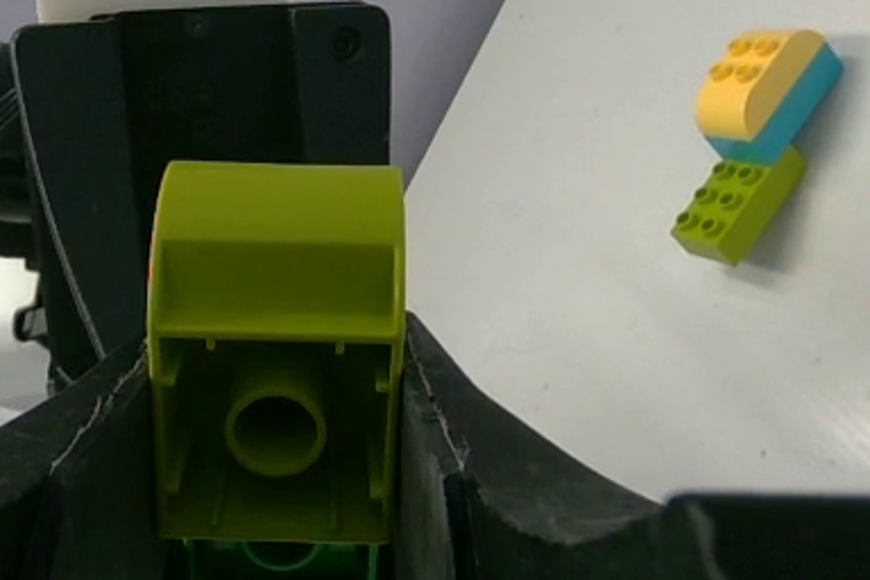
Looking at this image, is the yellow brick at pixel (764, 62) too wide for a gripper whose fingers open to 3 in?
Options: Yes | No
No
Does the blue brick at pixel (809, 87) need to be pushed right or left to be horizontally centred in the photo?
Options: right | left
left
To be centred horizontally in the shot, must the green brick at pixel (730, 211) move to the right or to the left?
Options: left | right
left
Starting from the blue brick at pixel (809, 87), which way in the image do you go to reach the green brick at pixel (730, 211): up or down?
Options: up | down
down
In this photo, which way must the green brick at pixel (730, 211) travel vertically to reach the yellow brick at pixel (764, 62): up or down?
Options: up | down
up
